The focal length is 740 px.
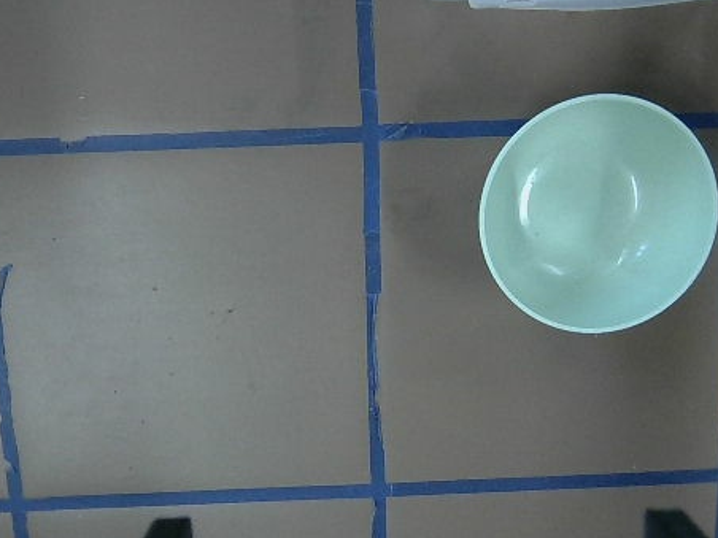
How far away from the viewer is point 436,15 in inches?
17.57

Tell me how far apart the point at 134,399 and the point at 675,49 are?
1.351ft

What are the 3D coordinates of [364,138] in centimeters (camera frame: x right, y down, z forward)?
(0.3, -8.1, 46.0)

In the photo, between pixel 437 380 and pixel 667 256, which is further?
pixel 437 380

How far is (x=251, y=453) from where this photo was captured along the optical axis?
50.2cm

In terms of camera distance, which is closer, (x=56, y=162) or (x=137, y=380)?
(x=56, y=162)

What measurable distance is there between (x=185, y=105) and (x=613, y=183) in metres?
0.271

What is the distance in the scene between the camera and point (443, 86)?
0.455 m

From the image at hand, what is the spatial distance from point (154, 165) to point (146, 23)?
86mm

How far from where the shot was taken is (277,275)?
47.7cm

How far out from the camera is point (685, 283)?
0.424 m

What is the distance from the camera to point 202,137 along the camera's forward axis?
1.503ft

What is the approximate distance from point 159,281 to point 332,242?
0.115 metres

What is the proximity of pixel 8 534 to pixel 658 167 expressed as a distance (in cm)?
49.0

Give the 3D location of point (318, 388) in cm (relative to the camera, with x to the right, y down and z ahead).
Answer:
(-2.7, 8.0, 49.3)

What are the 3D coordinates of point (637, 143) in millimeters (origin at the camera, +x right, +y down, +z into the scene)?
(165, -74, 437)

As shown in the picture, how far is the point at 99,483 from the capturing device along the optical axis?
50.2 cm

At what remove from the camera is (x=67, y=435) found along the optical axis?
1.622 feet

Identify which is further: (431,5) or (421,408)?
(421,408)

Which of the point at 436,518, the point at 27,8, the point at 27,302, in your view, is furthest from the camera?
the point at 436,518

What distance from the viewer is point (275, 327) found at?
1.587 ft

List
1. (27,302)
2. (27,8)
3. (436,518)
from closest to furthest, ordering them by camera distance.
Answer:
(27,8), (27,302), (436,518)

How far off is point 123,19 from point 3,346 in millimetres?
224
